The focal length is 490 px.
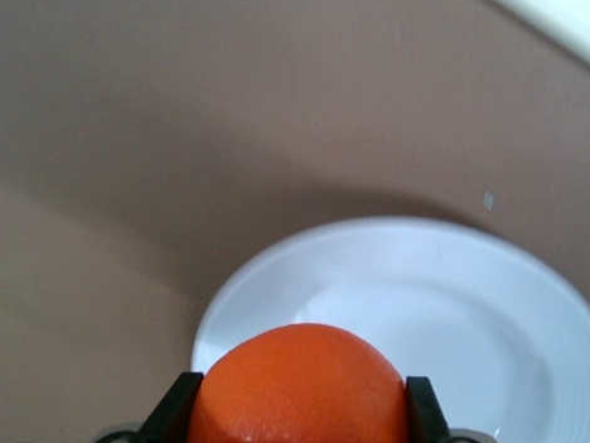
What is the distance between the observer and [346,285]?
0.247 m

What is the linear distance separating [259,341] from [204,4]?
156mm

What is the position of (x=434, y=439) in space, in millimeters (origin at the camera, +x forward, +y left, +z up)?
(116, -34, -53)

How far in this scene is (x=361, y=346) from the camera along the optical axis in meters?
0.150

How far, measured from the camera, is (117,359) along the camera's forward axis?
0.318 meters

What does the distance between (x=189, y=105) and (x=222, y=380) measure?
0.148m

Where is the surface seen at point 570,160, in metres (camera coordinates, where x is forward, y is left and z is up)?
(0.213, -0.126, 0.028)

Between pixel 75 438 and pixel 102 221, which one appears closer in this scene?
pixel 102 221

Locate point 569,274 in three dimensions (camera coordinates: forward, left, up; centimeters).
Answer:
(23.3, -13.7, -2.7)

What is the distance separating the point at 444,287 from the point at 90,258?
0.200 m

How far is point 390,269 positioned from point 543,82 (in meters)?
0.109

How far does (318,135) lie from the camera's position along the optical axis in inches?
9.25

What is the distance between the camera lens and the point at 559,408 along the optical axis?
249mm

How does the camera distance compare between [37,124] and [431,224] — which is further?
[37,124]

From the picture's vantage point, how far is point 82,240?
288 millimetres

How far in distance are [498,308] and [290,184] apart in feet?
0.396

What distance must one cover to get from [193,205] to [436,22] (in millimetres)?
149

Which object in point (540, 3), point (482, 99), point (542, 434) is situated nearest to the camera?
point (540, 3)

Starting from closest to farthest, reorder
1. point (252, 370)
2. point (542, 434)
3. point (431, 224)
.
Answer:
point (252, 370), point (431, 224), point (542, 434)

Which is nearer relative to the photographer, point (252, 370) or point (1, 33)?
point (252, 370)

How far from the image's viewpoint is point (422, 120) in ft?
0.726

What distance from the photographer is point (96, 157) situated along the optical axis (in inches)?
10.45

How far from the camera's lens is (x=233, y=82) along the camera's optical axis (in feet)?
0.769
